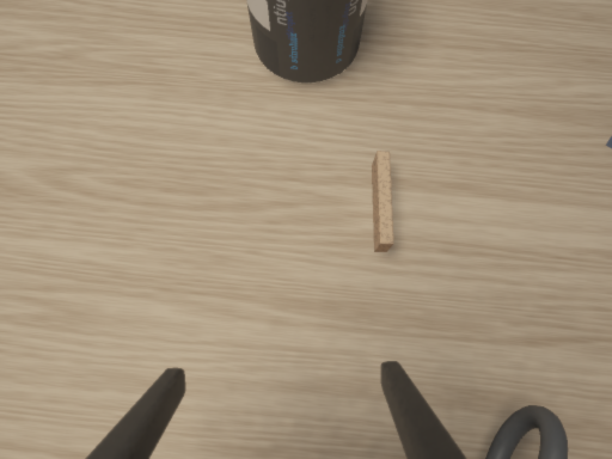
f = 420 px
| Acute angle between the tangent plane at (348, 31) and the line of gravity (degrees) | 0° |
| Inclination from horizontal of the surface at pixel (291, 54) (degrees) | 90° |
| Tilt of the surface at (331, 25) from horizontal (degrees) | 90° |
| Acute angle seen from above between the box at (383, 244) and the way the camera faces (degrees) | 0° |
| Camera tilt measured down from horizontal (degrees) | 74° |
